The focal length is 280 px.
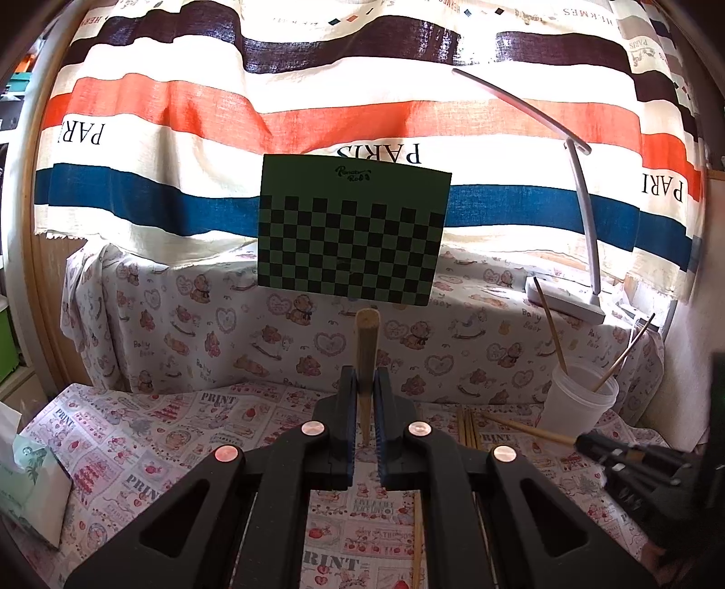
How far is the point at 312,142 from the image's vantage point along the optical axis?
291 mm

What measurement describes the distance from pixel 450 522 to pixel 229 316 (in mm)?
317

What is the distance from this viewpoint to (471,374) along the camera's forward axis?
12.91 inches

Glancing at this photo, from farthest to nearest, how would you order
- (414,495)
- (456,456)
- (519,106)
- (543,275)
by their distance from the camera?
(543,275)
(519,106)
(414,495)
(456,456)

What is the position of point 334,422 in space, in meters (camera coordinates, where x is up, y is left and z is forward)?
(-0.037, 0.008, 0.080)

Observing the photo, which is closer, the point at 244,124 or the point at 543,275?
the point at 244,124

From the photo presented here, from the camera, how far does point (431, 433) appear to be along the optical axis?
0.238ft

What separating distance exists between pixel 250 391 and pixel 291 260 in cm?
17.7

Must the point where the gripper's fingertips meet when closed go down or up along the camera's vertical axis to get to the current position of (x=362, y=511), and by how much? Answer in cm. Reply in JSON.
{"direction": "down", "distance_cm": 14.5}

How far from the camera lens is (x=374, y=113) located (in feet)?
0.97

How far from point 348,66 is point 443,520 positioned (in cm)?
36.2

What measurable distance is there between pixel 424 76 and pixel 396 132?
9.8 centimetres

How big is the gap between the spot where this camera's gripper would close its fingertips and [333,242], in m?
0.15

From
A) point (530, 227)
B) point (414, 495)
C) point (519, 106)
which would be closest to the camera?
point (414, 495)

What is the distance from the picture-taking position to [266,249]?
0.26 metres

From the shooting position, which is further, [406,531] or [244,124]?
[244,124]

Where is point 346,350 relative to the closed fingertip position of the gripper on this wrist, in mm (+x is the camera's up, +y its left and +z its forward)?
(-20, 16, 186)

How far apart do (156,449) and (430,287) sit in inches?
13.19

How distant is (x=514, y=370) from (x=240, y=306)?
0.35 m

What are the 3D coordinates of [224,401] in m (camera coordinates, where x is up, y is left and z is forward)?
(-0.124, 0.172, 0.305)

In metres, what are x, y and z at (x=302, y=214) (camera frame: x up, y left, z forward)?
(0.080, 0.054, 0.241)

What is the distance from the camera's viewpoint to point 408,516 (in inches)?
7.38

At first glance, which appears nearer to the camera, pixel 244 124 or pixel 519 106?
pixel 244 124

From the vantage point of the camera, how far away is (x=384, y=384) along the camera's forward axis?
0.10 meters

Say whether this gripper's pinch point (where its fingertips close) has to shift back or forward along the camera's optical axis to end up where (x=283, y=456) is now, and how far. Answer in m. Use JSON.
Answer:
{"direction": "back", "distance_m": 0.068}

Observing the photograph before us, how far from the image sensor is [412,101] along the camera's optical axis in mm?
309

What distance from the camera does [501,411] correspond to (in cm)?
33.2
